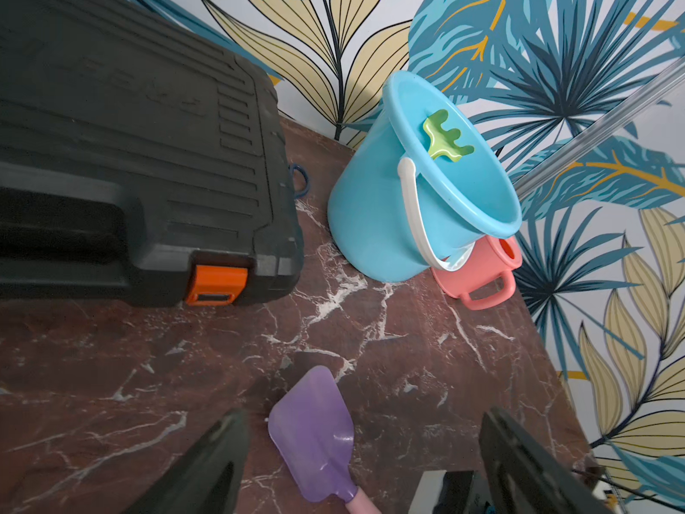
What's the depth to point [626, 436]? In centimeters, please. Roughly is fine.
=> 53 cm from the camera.
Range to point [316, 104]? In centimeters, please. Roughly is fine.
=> 50 cm.
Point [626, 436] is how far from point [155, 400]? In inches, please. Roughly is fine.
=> Around 32 in, point to point.
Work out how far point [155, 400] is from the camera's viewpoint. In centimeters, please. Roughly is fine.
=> Maybe 22 cm.
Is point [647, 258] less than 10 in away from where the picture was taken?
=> Nope.
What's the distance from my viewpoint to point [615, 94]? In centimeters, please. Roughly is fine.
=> 57 cm.
